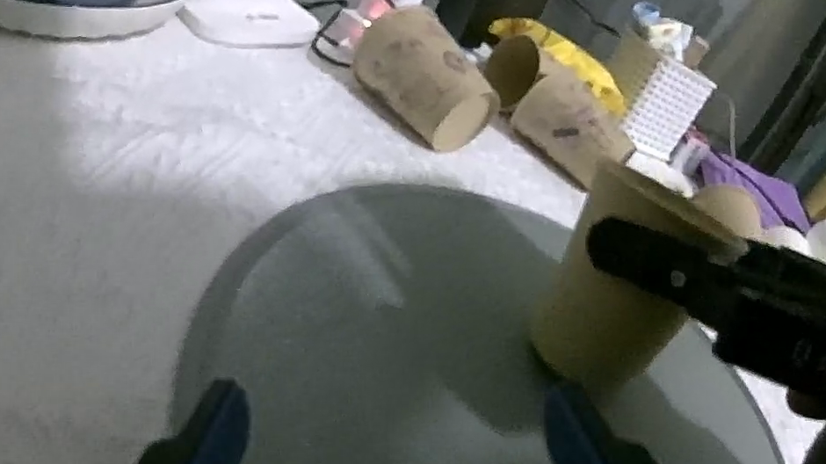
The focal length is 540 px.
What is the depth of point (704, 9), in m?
0.76
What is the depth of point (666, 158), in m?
0.59
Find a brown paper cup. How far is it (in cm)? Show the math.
Location: (407, 61)
Endpoints: (393, 111), (458, 46)
Apparent size = √((458 − 393)² + (111 − 46)²) = 92 px
Physical size ≈ 6.0 cm
Depth = focal length × physical size / apparent size = 540 × 6.0 / 92 = 35.2 cm
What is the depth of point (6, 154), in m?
0.18
